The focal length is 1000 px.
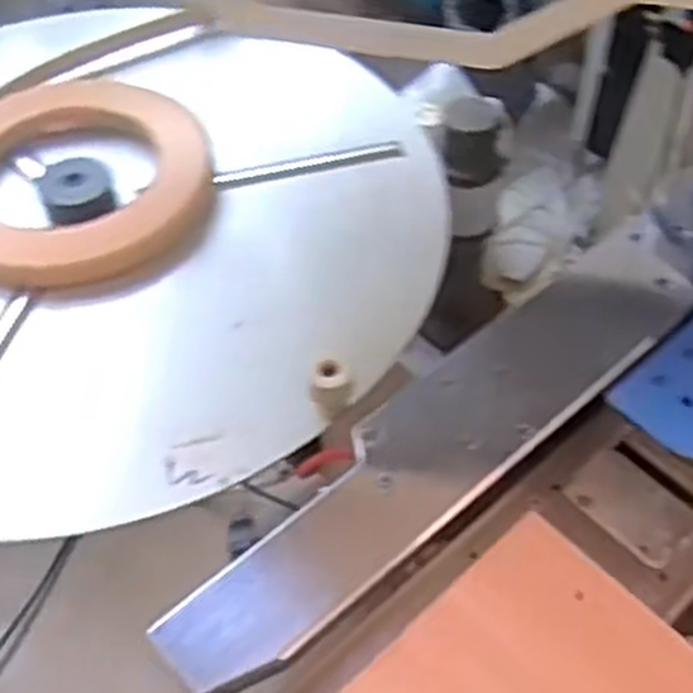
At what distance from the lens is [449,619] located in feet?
1.96

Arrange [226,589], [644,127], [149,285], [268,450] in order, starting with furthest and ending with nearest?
1. [644,127]
2. [149,285]
3. [268,450]
4. [226,589]

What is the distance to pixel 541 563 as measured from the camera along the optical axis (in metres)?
0.64

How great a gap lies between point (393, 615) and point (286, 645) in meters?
0.07

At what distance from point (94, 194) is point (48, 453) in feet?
0.82

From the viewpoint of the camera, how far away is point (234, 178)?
3.101ft

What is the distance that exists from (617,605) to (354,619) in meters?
0.16

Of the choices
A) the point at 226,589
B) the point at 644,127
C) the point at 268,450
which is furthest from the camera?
the point at 644,127

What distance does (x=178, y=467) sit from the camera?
2.485 ft

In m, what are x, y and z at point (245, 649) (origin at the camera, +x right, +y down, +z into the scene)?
(-0.058, 0.177, 0.603)

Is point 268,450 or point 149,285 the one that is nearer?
point 268,450

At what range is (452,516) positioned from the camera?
0.67m

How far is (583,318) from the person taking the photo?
74.5cm

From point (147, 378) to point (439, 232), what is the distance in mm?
283

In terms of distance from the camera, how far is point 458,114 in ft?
3.29

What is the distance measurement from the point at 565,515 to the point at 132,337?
0.38 m

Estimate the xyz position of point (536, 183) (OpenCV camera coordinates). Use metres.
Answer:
(0.254, -0.216, 1.310)

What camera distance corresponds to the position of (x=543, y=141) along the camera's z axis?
1.36 meters

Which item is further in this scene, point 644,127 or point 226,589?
point 644,127

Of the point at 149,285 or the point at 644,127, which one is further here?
the point at 644,127

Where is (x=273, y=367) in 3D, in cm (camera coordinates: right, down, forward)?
(-5.6, 1.6, 80.2)

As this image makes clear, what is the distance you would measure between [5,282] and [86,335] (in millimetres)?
94

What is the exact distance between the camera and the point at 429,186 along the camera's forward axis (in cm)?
91.6
